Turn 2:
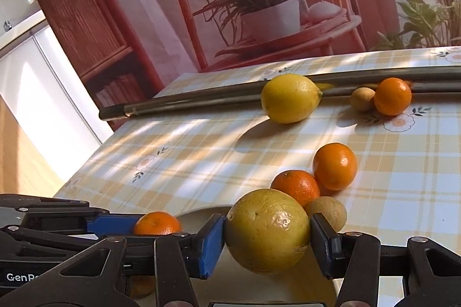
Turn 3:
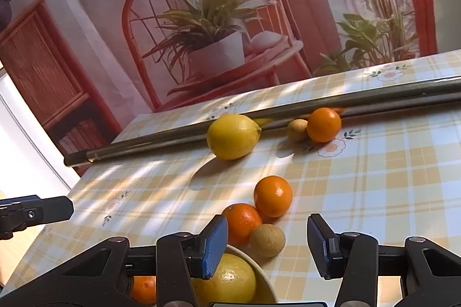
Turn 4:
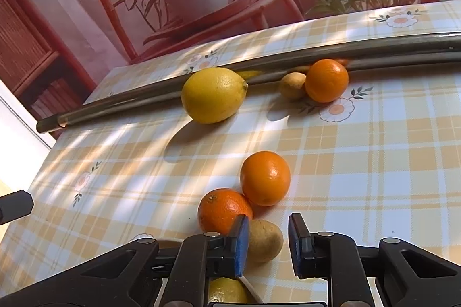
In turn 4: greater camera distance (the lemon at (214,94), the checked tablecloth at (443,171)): lemon
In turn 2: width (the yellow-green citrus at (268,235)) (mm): 35
